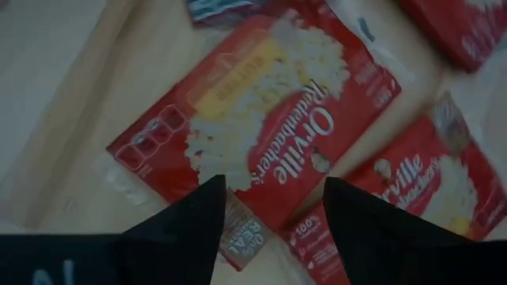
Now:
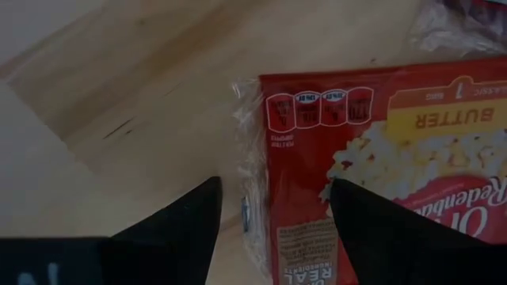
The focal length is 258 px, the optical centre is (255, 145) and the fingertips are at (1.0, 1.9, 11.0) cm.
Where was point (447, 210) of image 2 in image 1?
[295, 127]
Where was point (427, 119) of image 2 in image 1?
[223, 91]
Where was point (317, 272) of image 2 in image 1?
[248, 231]
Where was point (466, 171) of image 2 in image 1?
[282, 97]
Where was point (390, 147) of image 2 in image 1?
[216, 123]
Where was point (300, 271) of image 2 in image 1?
[236, 239]
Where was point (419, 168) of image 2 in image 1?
[247, 119]
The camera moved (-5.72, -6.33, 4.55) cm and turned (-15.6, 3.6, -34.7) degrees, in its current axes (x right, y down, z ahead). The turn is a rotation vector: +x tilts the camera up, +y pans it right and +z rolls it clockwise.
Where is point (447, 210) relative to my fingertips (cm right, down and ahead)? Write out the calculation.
In image 1: (295, 127)
Lens distortion: small
With the camera's turn undone = (295, 127) rotated by (15.6, -3.6, 34.7) degrees = (305, 81)
Parallax in x = 305 - 447 = -142 px
Pixels from centre = 305 - 255 = 50 px
Depth = (focal length × move right - pixels from centre × move ahead) / parallax = (258 × (-5.72) - 50 × 4.55) / (-142) = (-1475.76 - 227.5) / (-142) = -1703.26 / (-142) = 12.0 cm
Right of the camera ≈ 9.1 cm
Down from the camera ≈ 3.1 cm
From the fingertips = (right, down, depth) - fingertips = (9.1, 3.1, 12.0) - (1.0, 1.9, 11.0) = (8.1, 1.2, 1.0) cm
Between the fingers? no
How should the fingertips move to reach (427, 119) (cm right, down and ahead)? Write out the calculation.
In image 1: (223, 91)
Lens distortion: small
With the camera's turn undone = (223, 91) rotated by (15.6, -3.6, 34.7) degrees = (266, 0)
Parallax in x = 266 - 427 = -161 px
Pixels from centre = 266 - 255 = 11 px
Depth = (focal length × move right - pixels from centre × move ahead) / parallax = (258 × (-5.72) - 11 × 4.55) / (-161) = (-1475.76 - 50.05) / (-161) = -1525.81 / (-161) = 9.5 cm
Right of the camera = (x - centre x) × depth / focal length = (427 - 255) × 9.5 / 258 = 6.3 cm
Down from the camera = (y - centre y) × depth / focal length = (119 - 145) × 9.5 / 258 = -1.0 cm
From the fingertips = (right, down, depth) - fingertips = (6.3, -1.0, 9.5) - (1.0, 1.9, 11.0) = (5.3, -2.9, -1.5) cm
Between the fingers? no
